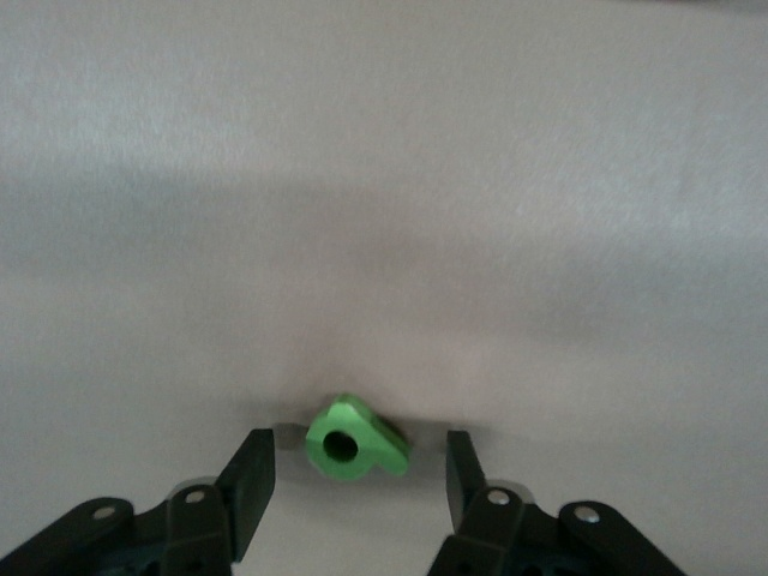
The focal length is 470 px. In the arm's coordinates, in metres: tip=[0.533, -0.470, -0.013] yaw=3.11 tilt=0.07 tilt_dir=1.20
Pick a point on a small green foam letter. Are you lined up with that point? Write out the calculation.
Small green foam letter: at (354, 441)
Going straight down, the gripper lands at: (358, 469)
Offset right in the picture ≈ 0.000 m
Offset up in the picture ≈ 0.015 m
Picture right, in the arm's axes = (cos(yaw), sin(yaw)) = (cos(3.11), sin(3.11)) = (-1.000, 0.032)
Picture up, in the arm's axes = (-sin(yaw), cos(yaw)) = (-0.032, -1.000)
Move = offset right × picture right + offset up × picture up = 0.000 × (-1.000, 0.032) + 0.015 × (-0.032, -1.000) = (0.000, -0.015) m
Goal = tip + move = (0.533, -0.470) + (0.000, -0.015) = (0.533, -0.485) m
Length of the move = √(0.000² + (-0.015)²) = 0.015 m
Lined up (within 0.02 m)? 0.015 < 0.02, so yes
